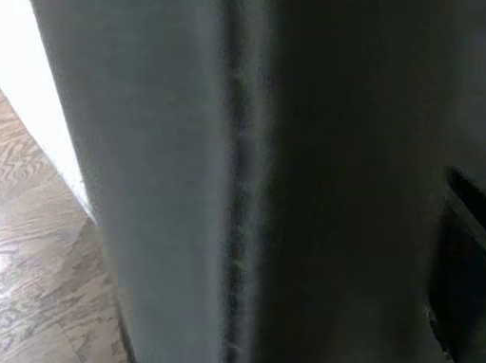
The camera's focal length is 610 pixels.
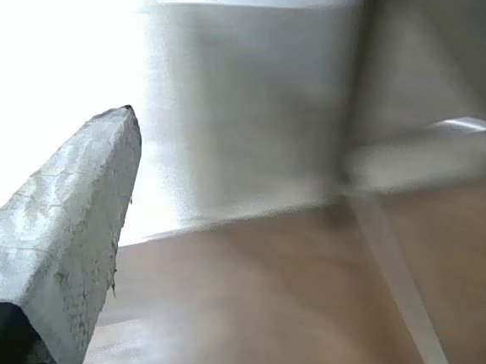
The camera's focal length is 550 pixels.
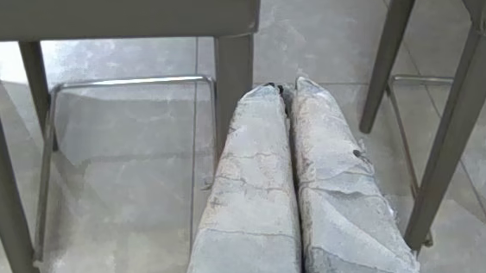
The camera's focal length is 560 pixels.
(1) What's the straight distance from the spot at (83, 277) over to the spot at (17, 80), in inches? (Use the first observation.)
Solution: 18.5 in
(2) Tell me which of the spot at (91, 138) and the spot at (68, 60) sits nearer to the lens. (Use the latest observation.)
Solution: The spot at (91, 138)
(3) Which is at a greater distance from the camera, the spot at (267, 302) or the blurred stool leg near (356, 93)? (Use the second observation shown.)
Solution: The spot at (267, 302)
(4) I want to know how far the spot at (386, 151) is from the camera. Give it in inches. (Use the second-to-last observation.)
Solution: 38.7 in
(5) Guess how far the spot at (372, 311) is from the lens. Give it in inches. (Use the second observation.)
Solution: 31.6 in
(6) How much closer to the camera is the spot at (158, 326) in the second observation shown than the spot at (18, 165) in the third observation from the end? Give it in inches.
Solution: 6.2 in
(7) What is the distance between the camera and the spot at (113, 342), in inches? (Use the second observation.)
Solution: 31.3 in
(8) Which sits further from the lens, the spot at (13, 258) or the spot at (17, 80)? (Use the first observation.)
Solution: The spot at (17, 80)
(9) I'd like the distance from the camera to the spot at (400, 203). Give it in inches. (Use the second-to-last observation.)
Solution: 35.9 in
